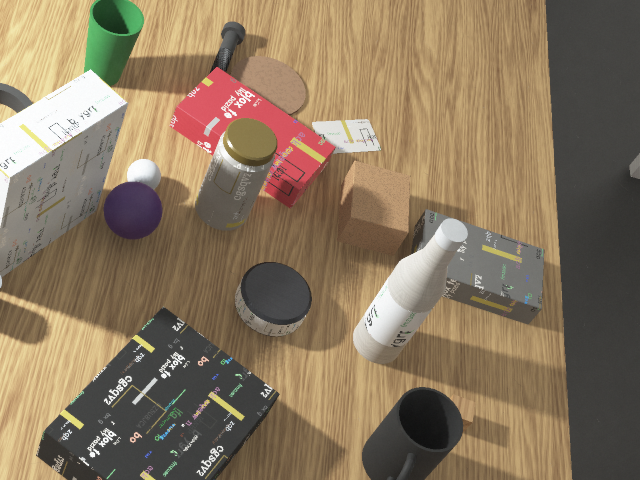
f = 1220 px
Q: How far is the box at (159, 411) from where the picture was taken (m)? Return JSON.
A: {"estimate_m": 1.24}
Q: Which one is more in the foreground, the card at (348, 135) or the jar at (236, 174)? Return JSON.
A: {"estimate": "jar"}
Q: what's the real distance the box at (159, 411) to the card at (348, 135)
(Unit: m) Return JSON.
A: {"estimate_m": 0.54}
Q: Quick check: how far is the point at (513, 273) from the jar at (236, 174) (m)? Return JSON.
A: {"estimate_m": 0.38}
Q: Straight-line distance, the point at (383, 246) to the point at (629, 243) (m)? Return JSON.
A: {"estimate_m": 1.40}
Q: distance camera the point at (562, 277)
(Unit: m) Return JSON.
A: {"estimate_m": 2.64}
